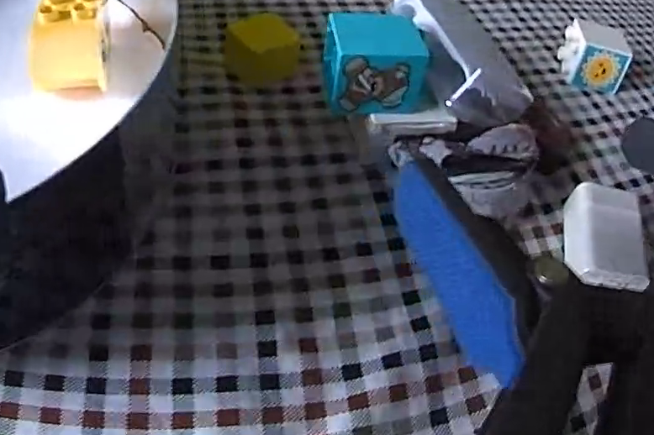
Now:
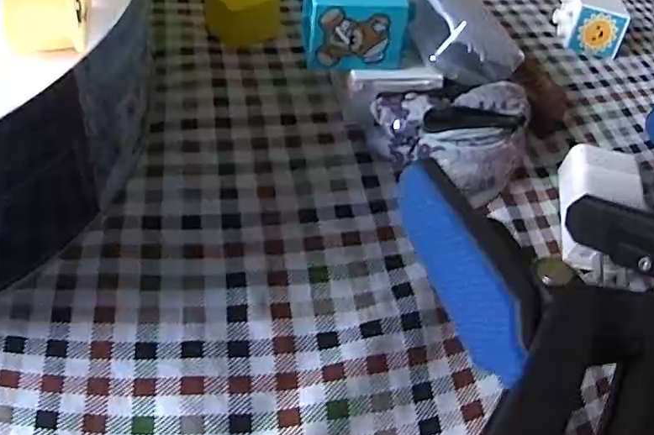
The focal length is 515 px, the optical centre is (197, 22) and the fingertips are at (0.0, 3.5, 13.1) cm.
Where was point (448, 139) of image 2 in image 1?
[463, 183]
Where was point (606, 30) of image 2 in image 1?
[609, 67]
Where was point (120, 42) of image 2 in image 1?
[159, 91]
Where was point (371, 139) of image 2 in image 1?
[388, 179]
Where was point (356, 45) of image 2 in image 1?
[377, 91]
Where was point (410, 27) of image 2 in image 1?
[428, 73]
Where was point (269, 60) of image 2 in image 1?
[288, 100]
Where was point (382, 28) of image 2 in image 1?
[402, 76]
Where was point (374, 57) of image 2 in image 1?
[393, 101]
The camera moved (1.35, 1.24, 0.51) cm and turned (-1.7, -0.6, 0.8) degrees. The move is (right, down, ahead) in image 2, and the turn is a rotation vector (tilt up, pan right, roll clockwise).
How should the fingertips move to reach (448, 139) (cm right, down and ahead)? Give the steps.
Match in image 1: (463, 183)
Lens distortion: too large to triangulate
Depth by eye ≈ 16.1 cm
Right of the camera ≈ 8.7 cm
Down from the camera ≈ 4.1 cm
Offset = (right, down, depth) - fingertips = (8.7, 4.1, 16.1) - (0.0, 3.5, 13.1) = (8.7, 0.6, 3.0) cm
Would closing now pinch that exact spot? no
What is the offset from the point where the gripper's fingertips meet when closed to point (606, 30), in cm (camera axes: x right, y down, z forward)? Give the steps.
Match in image 1: (609, 67)
Lens distortion: too large to triangulate
Depth by eye ≈ 23.1 cm
Right of the camera ≈ 23.9 cm
Down from the camera ≈ 0.5 cm
Offset = (right, down, depth) - fingertips = (23.9, 0.5, 23.1) - (0.0, 3.5, 13.1) = (23.9, -3.0, 10.0) cm
Would closing now pinch that exact spot? no
